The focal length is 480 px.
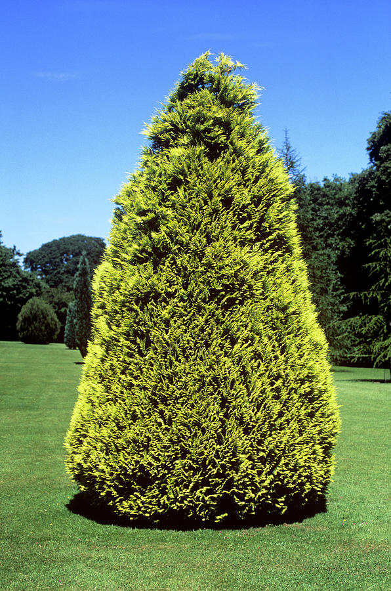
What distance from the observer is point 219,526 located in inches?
220

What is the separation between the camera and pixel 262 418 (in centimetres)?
540

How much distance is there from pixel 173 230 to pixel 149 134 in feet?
4.68

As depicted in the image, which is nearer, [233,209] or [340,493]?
[233,209]

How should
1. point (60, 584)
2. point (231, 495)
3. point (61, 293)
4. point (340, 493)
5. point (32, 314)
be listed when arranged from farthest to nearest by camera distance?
point (61, 293), point (32, 314), point (340, 493), point (231, 495), point (60, 584)

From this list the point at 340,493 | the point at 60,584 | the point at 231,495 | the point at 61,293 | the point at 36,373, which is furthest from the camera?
the point at 61,293

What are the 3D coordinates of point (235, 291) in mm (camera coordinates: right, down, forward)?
(469, -42, 5629)

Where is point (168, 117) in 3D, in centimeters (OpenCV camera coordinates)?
(-33, -224, 609)

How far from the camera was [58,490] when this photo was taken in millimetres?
7035

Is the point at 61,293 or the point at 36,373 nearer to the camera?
the point at 36,373

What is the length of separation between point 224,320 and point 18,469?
498cm

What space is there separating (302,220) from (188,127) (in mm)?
29983

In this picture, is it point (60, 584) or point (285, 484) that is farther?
point (285, 484)

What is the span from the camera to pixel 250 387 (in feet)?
17.8

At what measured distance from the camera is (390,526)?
18.5 feet

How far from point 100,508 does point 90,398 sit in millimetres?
1496

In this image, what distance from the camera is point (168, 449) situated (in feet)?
17.4

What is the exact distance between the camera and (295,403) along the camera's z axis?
18.4 feet

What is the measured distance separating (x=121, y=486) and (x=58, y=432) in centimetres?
669

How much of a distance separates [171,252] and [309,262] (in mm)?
29848

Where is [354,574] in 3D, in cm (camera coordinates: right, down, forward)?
(144, 253, 440)

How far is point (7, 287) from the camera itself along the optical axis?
60.6 meters

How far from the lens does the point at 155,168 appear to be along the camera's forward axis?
19.2 ft
